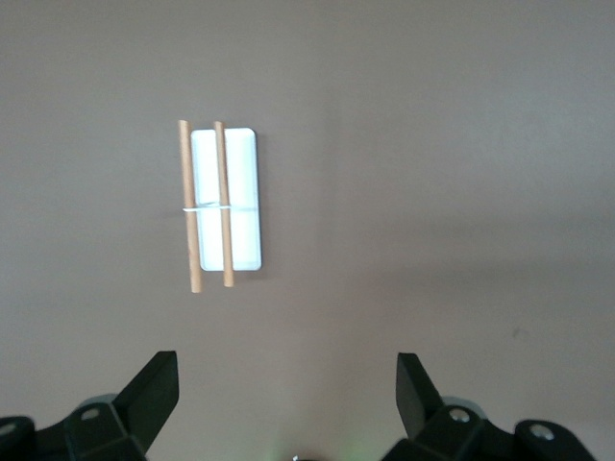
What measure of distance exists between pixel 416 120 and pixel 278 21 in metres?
0.277

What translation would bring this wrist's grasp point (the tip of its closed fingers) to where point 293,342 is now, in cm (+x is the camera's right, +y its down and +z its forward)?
(-2.0, 13.2, 50.7)

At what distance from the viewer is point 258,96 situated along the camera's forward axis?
2.028ft

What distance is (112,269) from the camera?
669 mm

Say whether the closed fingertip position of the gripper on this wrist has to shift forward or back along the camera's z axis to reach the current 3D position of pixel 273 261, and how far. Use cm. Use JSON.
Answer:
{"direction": "forward", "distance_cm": 48.9}

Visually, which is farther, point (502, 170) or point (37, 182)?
point (37, 182)

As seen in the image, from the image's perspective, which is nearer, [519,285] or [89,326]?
[519,285]

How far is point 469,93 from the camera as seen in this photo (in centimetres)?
60.1

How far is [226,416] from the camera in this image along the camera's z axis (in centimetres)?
69.6

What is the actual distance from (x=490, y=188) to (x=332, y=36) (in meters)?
0.361

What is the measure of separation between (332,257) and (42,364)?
0.585 meters

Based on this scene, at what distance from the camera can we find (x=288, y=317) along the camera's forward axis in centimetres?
66.5

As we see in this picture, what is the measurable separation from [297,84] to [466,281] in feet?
1.444

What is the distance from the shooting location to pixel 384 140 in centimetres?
61.8

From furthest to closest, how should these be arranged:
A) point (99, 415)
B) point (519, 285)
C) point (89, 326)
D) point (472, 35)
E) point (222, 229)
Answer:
point (89, 326) → point (519, 285) → point (472, 35) → point (222, 229) → point (99, 415)

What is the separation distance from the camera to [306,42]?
1.980 feet

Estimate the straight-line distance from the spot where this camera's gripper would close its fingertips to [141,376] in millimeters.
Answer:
61

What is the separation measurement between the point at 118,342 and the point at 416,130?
0.653 metres

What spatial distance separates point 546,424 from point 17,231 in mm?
824

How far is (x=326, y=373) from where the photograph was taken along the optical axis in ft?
2.216

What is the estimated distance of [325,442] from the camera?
69.3cm

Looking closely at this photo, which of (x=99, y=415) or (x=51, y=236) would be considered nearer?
(x=99, y=415)

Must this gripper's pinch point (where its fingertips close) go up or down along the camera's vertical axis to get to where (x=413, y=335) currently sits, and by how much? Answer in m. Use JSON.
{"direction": "down", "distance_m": 0.117}

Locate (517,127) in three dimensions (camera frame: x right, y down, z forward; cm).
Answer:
(33.9, -17.6, 60.5)

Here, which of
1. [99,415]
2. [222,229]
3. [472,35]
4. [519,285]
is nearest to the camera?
[99,415]

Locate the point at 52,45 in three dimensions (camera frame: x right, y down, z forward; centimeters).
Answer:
(-43.5, -31.9, 62.3)

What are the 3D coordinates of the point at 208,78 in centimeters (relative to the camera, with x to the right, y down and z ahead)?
(-17.1, -26.1, 61.8)
